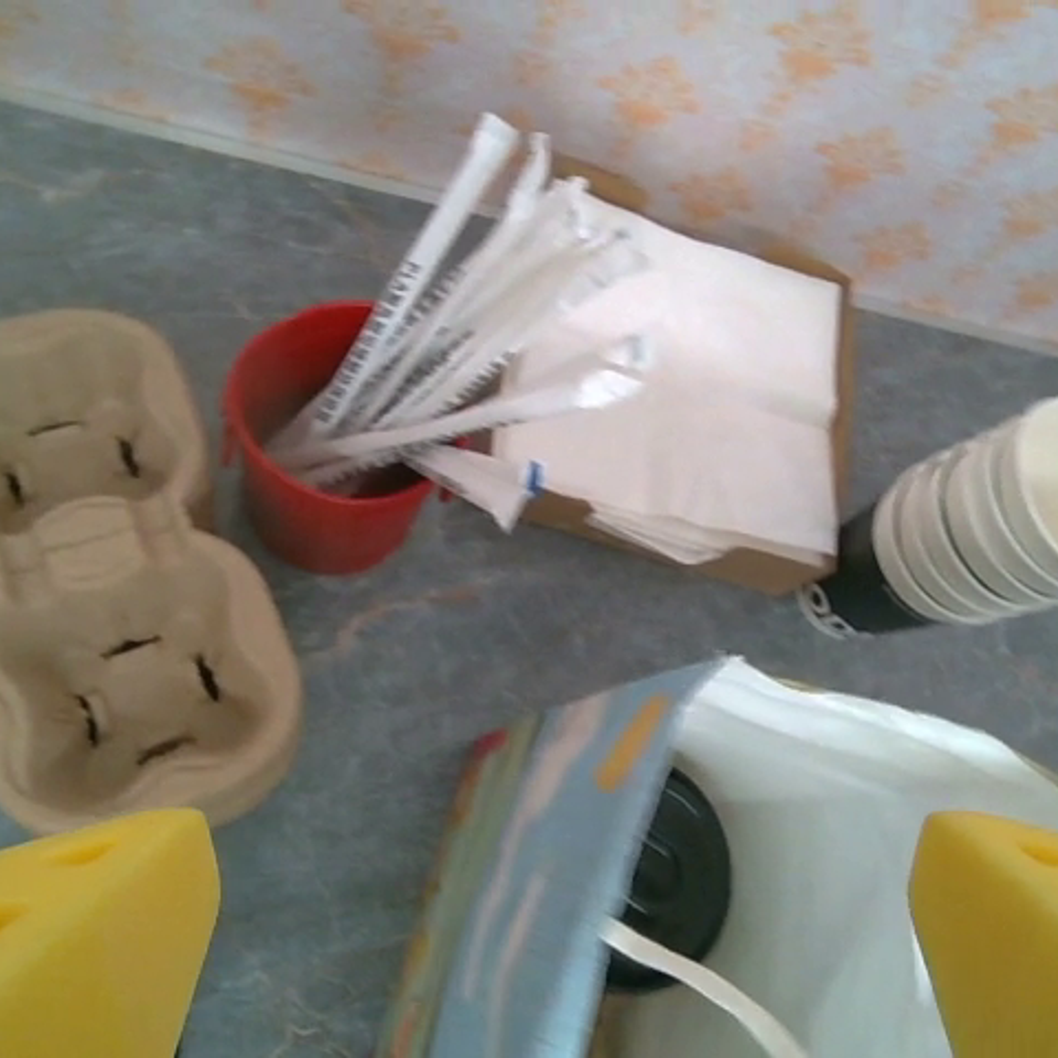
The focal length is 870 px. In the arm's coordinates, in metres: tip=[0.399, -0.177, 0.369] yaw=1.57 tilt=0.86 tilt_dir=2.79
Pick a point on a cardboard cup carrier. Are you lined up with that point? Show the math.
Cardboard cup carrier: at (80, 578)
Spot straight below the gripper: (293, 843)
Gap right in the picture ≈ -0.092 m
Gap up in the picture ≈ 0.093 m
Picture right, in the arm's axes = (cos(yaw), sin(yaw)) = (cos(1.57), sin(1.57)) = (0.001, 1.000)
Picture up, in the arm's axes = (-sin(yaw), cos(yaw)) = (-1.000, 0.001)
Move = gap right * picture right + gap up * picture up = -0.092 * (0.001, 1.000) + 0.093 * (-1.000, 0.001) = (-0.093, -0.092) m
New position = tip + move = (0.399, -0.177) + (-0.093, -0.092) = (0.306, -0.269) m
Length of the move = sqrt((-0.093)^2 + (-0.092)^2) = 0.131 m
Lined up (within 0.02 m)? 0.131 >= 0.02, so no
